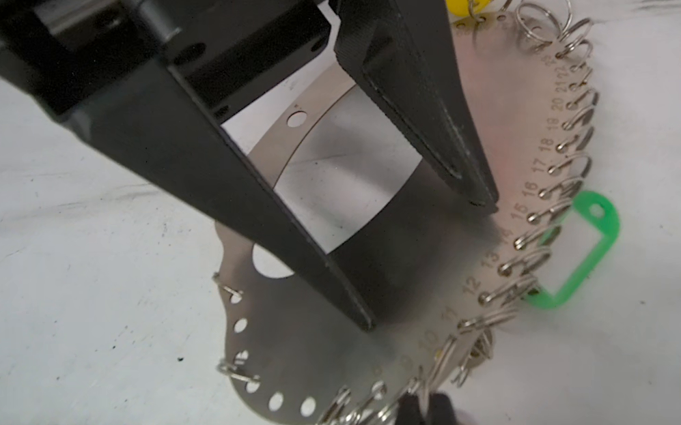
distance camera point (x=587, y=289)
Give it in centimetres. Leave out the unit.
15.8

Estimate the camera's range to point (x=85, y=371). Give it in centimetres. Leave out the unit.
22.3

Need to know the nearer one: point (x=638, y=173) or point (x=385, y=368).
point (x=385, y=368)

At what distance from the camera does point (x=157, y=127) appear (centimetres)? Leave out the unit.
10.0

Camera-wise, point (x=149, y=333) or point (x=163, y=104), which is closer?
point (x=163, y=104)

